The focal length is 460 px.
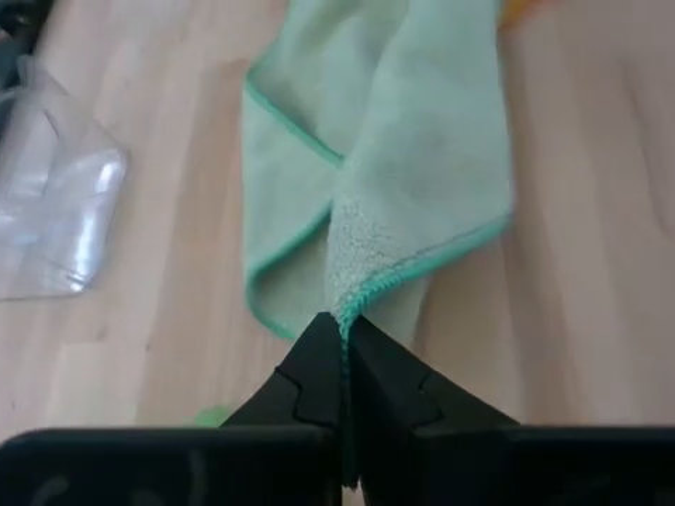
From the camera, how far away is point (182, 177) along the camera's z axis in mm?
368

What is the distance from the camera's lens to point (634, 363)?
21.2 centimetres

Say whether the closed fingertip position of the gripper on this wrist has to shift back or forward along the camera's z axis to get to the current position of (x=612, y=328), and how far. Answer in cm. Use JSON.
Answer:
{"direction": "forward", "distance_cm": 11.1}

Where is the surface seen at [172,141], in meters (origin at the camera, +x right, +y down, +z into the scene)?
(-0.146, -0.099, 0.391)

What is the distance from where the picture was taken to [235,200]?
0.34m

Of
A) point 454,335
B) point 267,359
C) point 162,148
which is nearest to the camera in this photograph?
point 454,335

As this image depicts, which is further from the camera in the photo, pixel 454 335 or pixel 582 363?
pixel 454 335

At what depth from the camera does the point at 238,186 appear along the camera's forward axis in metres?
0.34

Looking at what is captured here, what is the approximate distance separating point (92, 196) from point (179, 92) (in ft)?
0.42

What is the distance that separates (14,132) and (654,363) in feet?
2.07

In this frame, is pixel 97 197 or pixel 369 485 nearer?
pixel 369 485

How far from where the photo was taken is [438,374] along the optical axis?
2.95 inches

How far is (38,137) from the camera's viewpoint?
1.586ft

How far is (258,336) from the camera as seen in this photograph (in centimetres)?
28.5

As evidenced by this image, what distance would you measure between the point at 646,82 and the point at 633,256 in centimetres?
10.3

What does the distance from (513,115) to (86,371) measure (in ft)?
1.13

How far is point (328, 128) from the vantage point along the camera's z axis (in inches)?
12.20

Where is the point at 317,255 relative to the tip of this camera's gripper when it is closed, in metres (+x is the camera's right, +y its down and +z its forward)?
(-0.014, -0.019, 0.168)

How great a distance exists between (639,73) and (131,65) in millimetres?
446

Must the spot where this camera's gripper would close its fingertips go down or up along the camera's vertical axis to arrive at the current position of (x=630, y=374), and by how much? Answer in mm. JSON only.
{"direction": "down", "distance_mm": 34}

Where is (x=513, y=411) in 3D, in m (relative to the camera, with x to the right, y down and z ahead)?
(0.083, 0.075, 0.221)

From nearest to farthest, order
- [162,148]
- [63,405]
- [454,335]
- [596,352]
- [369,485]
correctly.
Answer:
1. [369,485]
2. [596,352]
3. [454,335]
4. [63,405]
5. [162,148]

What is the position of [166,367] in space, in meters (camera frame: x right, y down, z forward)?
(-0.117, 0.078, 0.301)

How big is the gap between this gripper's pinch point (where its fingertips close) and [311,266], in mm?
170

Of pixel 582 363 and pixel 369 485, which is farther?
pixel 582 363

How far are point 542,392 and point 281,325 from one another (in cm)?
14.2

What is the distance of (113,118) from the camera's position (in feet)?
1.45
